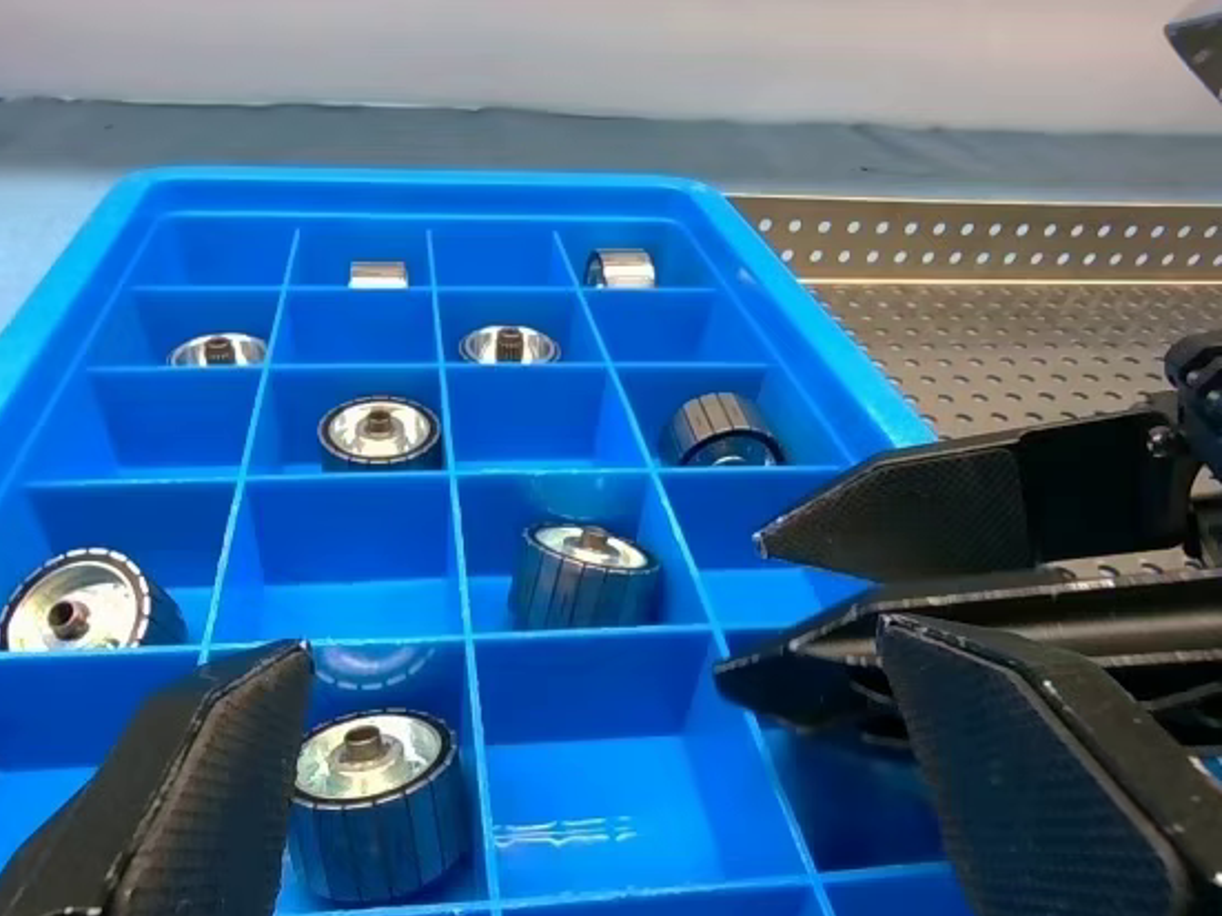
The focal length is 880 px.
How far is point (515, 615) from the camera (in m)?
0.215
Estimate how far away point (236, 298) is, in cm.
28.8
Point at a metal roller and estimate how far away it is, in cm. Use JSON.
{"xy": [584, 577], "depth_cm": 19.9}
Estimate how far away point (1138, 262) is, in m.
0.448
